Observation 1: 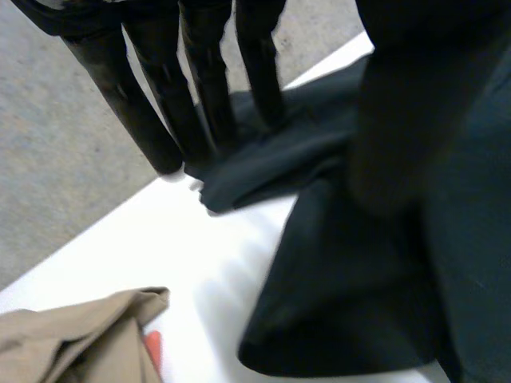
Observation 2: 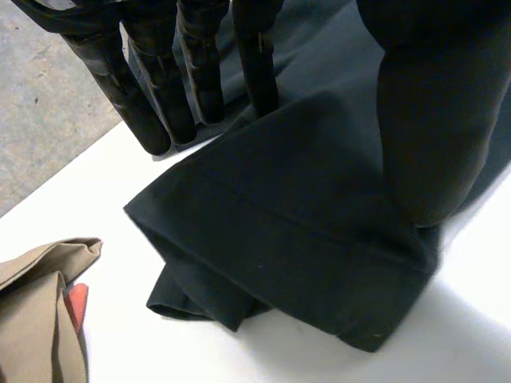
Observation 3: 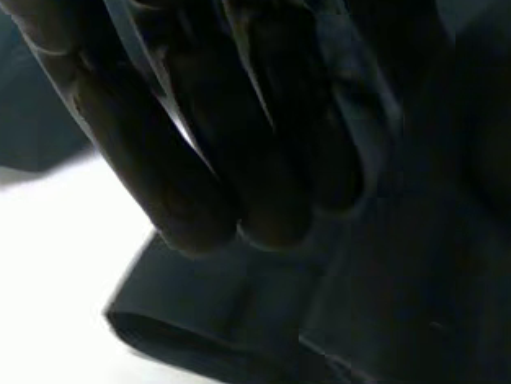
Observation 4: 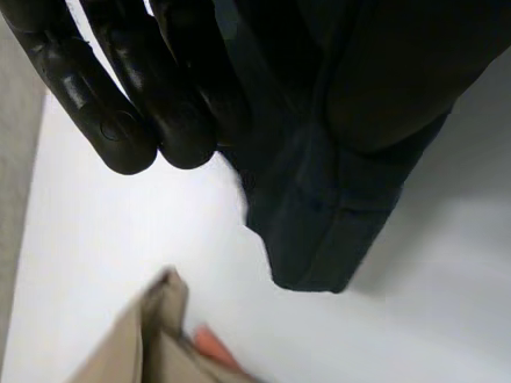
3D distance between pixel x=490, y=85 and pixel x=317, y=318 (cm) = 11
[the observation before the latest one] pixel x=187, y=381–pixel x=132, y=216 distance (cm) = 10
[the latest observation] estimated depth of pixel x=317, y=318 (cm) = 20
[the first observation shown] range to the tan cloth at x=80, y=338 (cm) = 20
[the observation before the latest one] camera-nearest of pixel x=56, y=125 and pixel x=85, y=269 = pixel x=85, y=269
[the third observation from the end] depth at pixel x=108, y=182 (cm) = 36
